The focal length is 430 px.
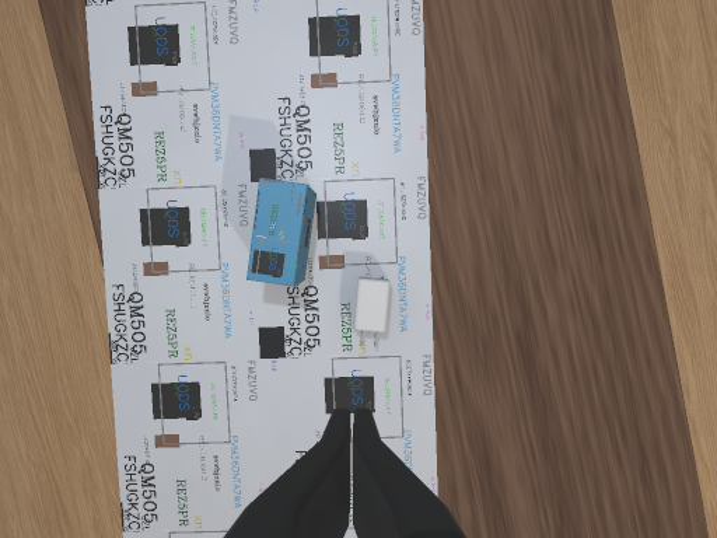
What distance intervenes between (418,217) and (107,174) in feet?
0.942

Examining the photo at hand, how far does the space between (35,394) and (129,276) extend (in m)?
0.922

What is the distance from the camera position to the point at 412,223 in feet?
1.293

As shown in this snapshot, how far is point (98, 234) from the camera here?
0.401m

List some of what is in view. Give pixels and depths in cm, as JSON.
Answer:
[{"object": "plug", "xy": [371, 306], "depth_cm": 37.3}, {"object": "box", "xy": [282, 233], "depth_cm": 33.4}]

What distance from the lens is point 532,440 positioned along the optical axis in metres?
0.403

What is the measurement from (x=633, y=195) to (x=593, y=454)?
24.1 cm

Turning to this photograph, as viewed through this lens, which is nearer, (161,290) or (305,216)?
(305,216)

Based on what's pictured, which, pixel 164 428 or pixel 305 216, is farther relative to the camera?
pixel 164 428

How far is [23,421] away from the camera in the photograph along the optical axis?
1061mm

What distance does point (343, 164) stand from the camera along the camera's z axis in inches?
15.45

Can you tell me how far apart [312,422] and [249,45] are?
0.348 metres

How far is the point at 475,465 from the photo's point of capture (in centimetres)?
40.5

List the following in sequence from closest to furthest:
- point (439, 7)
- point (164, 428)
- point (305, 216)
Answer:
point (305, 216) → point (439, 7) → point (164, 428)

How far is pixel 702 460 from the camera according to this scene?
103.5cm

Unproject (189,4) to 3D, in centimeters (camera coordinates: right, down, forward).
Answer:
(-15.1, -23.6, 38.8)

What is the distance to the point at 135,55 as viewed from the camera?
39.1 centimetres

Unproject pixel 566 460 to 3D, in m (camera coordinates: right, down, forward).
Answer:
(0.194, 0.178, 0.403)
